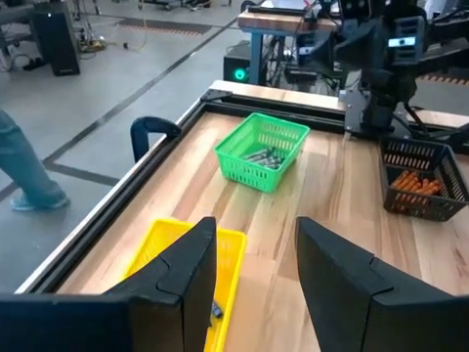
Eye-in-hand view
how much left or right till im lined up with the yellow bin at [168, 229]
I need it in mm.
Should be 85 mm to the left.
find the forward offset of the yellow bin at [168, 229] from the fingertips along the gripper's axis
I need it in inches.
Something like 9 in.
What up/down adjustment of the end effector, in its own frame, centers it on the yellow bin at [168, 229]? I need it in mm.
It's 130 mm down.
